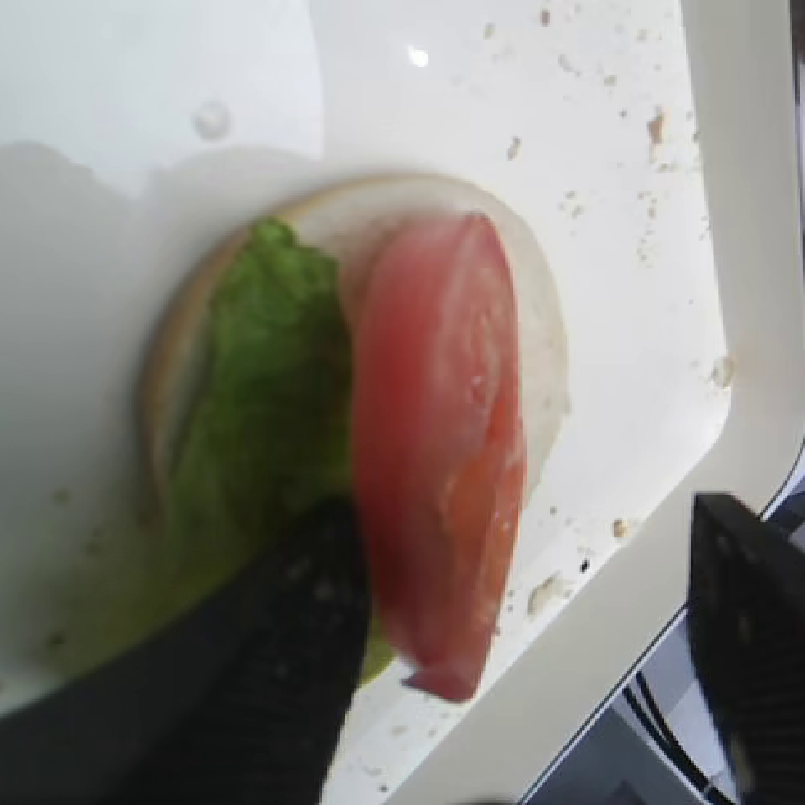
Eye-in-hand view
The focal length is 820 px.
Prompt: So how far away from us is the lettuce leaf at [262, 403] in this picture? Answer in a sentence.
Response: The camera's distance to the lettuce leaf at [262, 403] comes out to 13.0 cm.

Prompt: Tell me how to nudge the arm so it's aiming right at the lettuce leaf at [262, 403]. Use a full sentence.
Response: To aim the arm at the lettuce leaf at [262, 403], jog it 4.2 cm left and 1.7 cm up.

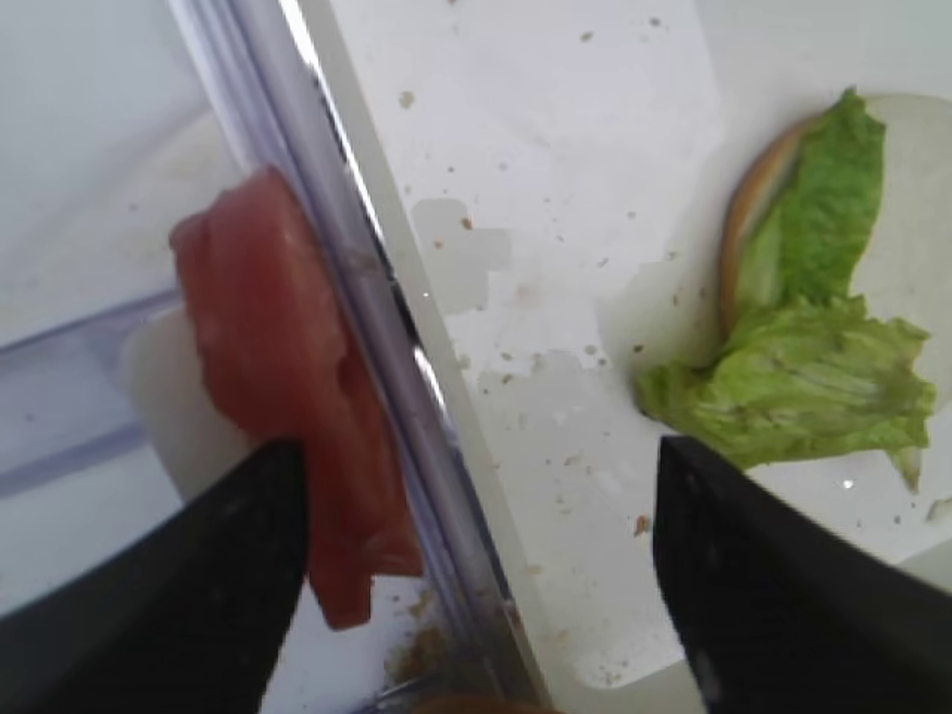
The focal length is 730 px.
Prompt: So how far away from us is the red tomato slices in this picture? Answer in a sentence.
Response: The camera's distance to the red tomato slices comes out to 12.1 cm.

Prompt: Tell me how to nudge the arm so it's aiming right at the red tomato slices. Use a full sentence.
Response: To aim the arm at the red tomato slices, jog it 3.4 cm left and 1.8 cm up.

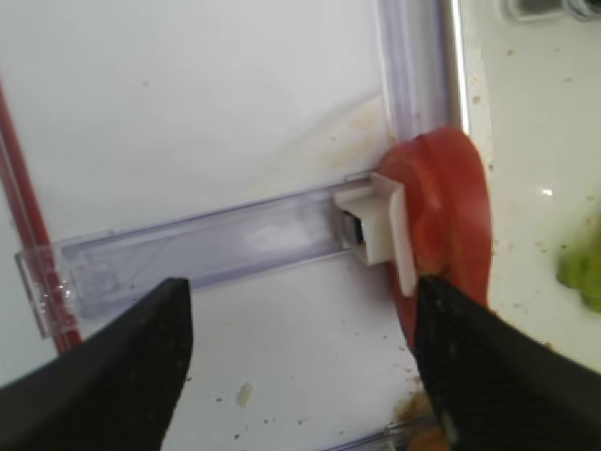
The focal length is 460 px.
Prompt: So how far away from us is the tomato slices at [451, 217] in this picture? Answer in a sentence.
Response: The camera's distance to the tomato slices at [451, 217] comes out to 15.8 cm.

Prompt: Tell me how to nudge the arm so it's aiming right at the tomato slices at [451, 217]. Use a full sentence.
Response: To aim the arm at the tomato slices at [451, 217], jog it 5.1 cm right and 0.8 cm up.

